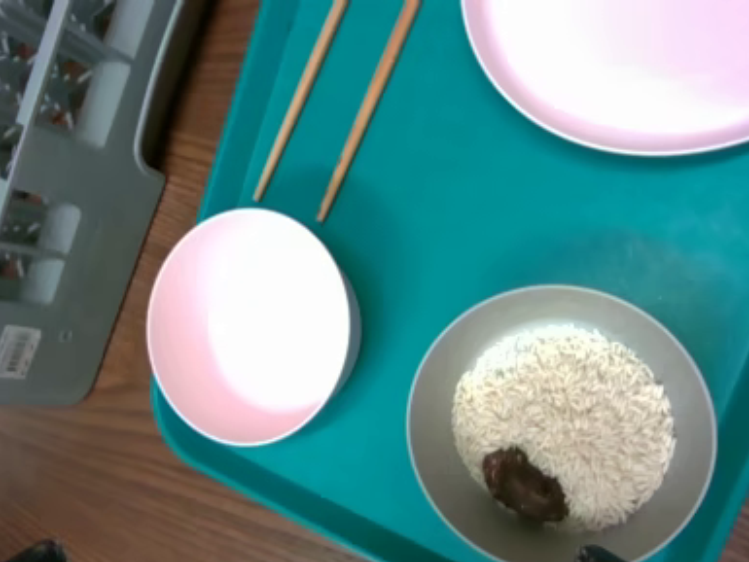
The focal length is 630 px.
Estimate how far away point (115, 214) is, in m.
0.379
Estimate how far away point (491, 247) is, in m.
0.313
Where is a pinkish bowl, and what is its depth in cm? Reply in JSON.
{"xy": [253, 314], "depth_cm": 35.9}
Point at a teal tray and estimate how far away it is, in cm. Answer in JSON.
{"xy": [483, 210], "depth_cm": 31.5}
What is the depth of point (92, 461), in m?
0.426
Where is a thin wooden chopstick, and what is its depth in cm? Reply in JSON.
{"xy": [395, 41], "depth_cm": 33.2}
